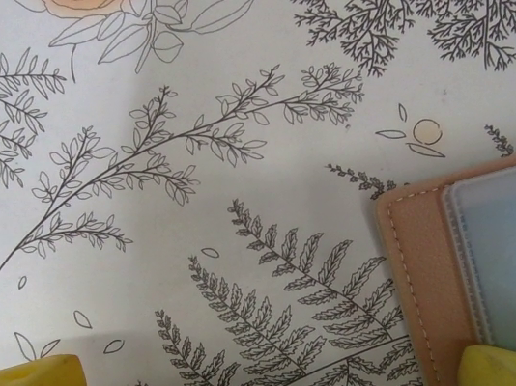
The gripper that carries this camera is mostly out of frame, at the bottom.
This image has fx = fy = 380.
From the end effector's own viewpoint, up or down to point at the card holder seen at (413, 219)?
up

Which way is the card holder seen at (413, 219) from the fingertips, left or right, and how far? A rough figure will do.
right: 4 centimeters

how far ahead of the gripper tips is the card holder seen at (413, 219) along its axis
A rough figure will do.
approximately 2 centimeters

